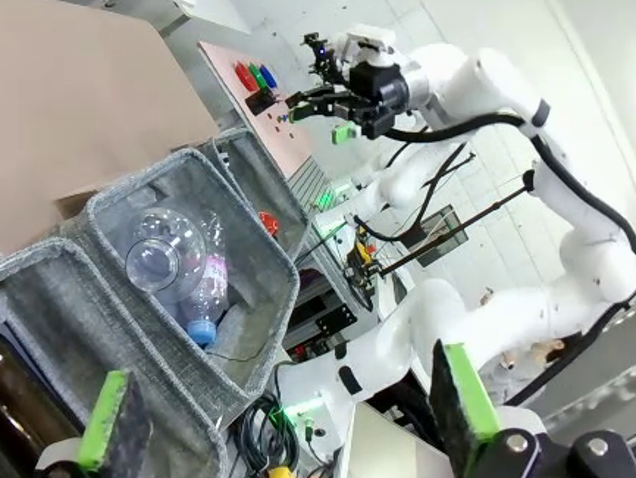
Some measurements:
Question: What's the distance to point [594, 381] from the camera position in metres?
Answer: I'd say 3.27 meters.

Question: From the camera's viewpoint, is point [409, 447] closer in than point [538, 5]?
Answer: yes

Question: I'd like the distance from the camera to point [592, 11]. Give it in metres.
Answer: 2.62 meters.

Question: What's the camera's distance to point [491, 41] in metres?
Answer: That's 3.14 meters.

Question: What depth would a depth sensor at the camera report for point [529, 33] in metres?
Answer: It's 3.06 meters away.

Question: the depth at point [560, 403] in metres?
Answer: About 3.28 meters.

